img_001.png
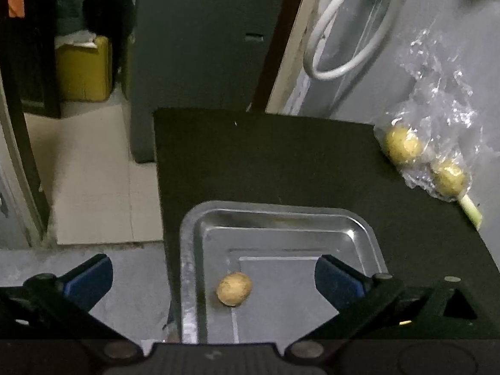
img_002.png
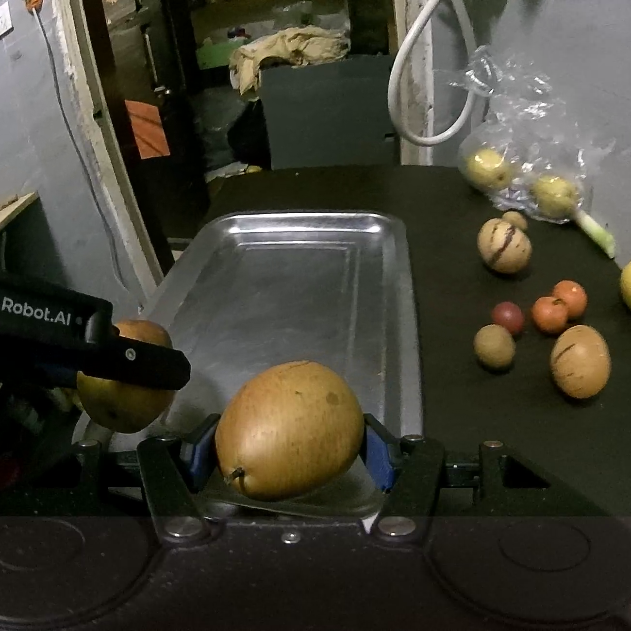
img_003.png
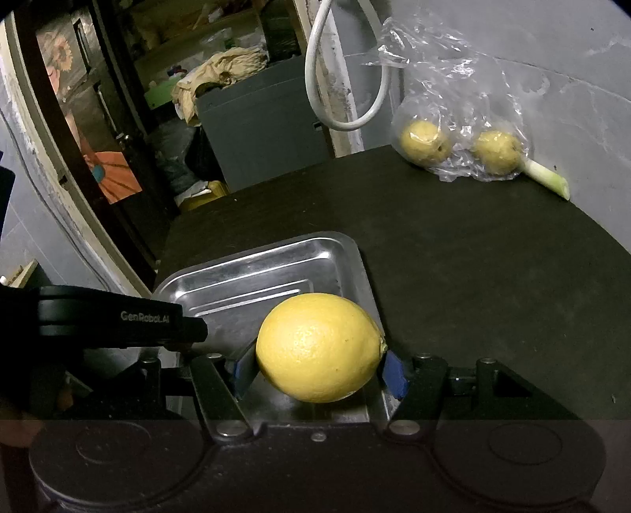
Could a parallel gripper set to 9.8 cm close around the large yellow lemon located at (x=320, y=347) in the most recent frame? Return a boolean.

True

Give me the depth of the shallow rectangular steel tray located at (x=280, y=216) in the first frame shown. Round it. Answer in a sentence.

The shallow rectangular steel tray located at (x=280, y=216) in the first frame shown lies at roughly 31 cm from the camera.

